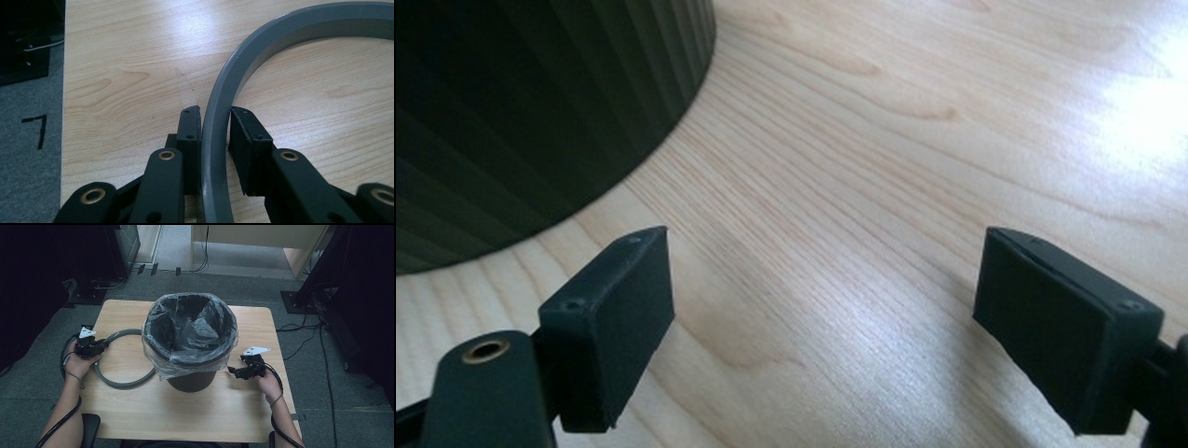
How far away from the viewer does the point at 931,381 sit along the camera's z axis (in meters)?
0.10

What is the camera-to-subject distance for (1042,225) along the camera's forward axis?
0.380ft

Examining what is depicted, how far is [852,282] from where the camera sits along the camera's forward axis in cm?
11.2

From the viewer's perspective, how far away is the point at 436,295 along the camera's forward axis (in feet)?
0.39

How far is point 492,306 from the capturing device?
0.12 m

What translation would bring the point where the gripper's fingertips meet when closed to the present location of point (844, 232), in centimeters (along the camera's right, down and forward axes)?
(0.7, -0.4, 0.7)

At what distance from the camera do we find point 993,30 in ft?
0.51

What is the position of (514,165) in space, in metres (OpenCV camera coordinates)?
(-0.071, -0.015, 0.104)

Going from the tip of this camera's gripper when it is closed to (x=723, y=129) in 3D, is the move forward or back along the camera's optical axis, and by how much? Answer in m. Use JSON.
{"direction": "forward", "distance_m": 0.030}

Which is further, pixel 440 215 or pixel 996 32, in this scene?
pixel 996 32

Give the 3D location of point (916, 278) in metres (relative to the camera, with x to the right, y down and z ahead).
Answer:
(0.034, 0.015, 0.111)

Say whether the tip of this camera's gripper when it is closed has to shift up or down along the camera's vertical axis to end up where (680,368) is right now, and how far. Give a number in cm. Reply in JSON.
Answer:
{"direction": "down", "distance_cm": 3.1}

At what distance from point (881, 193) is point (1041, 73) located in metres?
0.08

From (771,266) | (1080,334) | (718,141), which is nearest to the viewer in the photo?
(1080,334)

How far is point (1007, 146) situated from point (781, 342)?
0.09 meters

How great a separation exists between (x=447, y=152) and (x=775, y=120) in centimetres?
9.1

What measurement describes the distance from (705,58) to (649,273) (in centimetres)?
10.1

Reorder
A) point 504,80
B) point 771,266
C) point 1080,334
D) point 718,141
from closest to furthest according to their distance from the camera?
point 1080,334 → point 504,80 → point 771,266 → point 718,141

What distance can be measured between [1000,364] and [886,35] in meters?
0.12

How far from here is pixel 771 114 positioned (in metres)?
0.14

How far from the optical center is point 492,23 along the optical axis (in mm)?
82

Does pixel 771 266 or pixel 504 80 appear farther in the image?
pixel 771 266

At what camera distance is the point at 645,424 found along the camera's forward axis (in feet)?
0.32

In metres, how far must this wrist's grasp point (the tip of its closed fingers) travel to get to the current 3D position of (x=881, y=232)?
0.02

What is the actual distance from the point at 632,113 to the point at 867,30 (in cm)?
9.9

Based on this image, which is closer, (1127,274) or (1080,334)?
(1080,334)

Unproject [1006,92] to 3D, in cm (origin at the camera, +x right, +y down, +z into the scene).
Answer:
(7.5, -4.6, 14.1)
